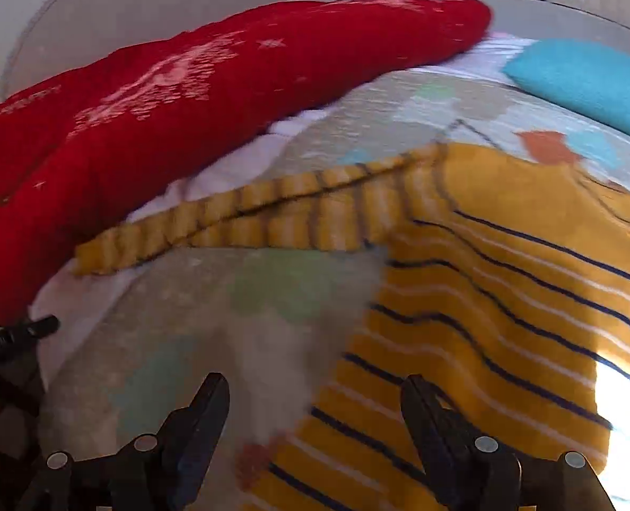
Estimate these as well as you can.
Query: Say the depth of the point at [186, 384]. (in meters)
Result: 0.202 m
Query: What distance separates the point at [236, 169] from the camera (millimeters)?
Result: 415 mm
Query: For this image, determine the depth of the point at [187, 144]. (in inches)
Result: 17.2 in
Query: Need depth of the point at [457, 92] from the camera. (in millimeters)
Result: 457 mm
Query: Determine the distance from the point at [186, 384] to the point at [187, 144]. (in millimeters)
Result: 360 mm
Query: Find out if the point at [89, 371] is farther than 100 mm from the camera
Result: yes
